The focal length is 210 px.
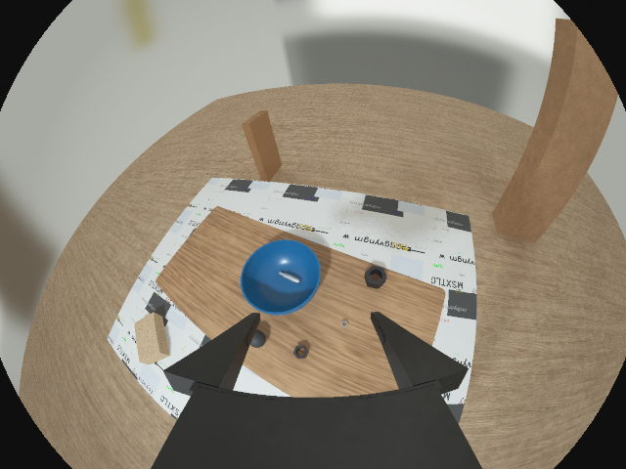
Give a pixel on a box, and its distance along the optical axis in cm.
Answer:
(151,339), 27.1 cm

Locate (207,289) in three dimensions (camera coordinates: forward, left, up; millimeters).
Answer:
(360, 203, -107)

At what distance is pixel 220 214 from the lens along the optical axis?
0.484 metres

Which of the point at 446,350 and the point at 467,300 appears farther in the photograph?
the point at 467,300

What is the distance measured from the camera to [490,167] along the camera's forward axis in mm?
1439

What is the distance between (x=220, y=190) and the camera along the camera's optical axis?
549 mm

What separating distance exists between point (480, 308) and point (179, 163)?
3237mm

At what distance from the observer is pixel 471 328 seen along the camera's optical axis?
0.247 meters

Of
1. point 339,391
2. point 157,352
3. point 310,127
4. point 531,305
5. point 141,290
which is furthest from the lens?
point 310,127

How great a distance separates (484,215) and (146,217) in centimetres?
294.9

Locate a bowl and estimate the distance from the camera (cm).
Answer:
[273, 284], 34.8 cm

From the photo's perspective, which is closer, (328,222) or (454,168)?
(328,222)

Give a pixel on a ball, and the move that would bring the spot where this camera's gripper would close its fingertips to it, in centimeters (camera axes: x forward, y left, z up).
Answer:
(258, 339), offset (13.9, 8.1, -9.8)

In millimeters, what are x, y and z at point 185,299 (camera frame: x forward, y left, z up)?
(351, 255, -130)

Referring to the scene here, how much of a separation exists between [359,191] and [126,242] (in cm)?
217.7

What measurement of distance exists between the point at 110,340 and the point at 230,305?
0.382 m

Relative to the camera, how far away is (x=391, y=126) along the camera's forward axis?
6.573 feet

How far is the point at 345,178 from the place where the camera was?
150.9cm

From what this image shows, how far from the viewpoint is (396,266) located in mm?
341

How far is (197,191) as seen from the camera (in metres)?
1.711

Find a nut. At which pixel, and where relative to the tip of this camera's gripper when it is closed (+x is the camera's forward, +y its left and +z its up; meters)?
[296,350], offset (0.140, 0.025, -0.113)
